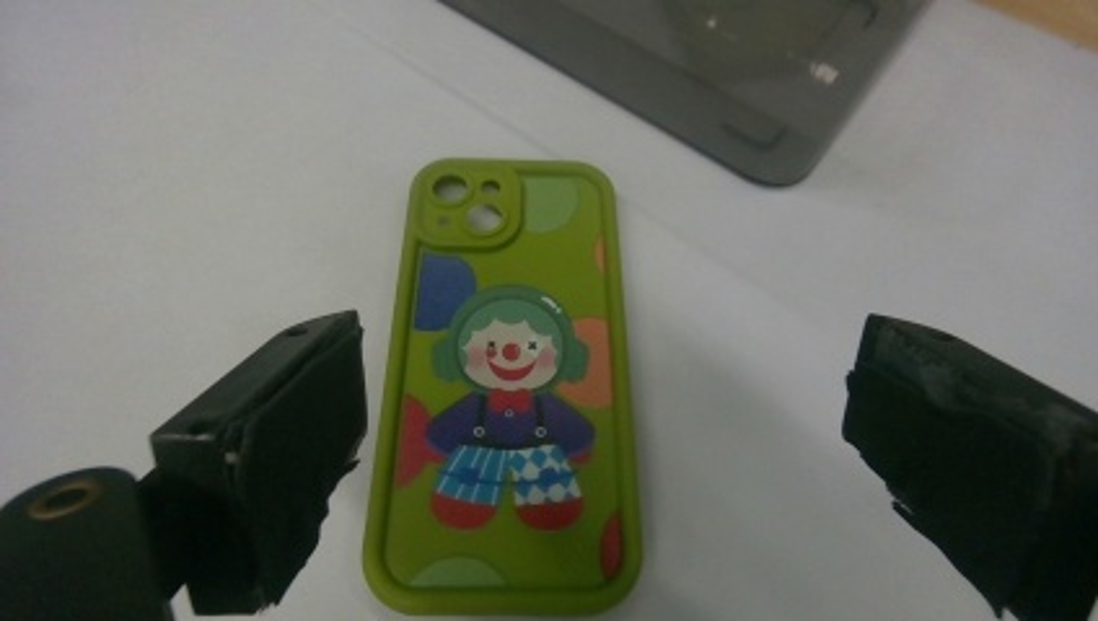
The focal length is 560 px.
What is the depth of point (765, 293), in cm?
20.5
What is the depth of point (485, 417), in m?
0.17
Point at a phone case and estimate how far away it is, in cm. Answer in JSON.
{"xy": [506, 516], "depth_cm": 15.5}
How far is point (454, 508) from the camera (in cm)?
15.6
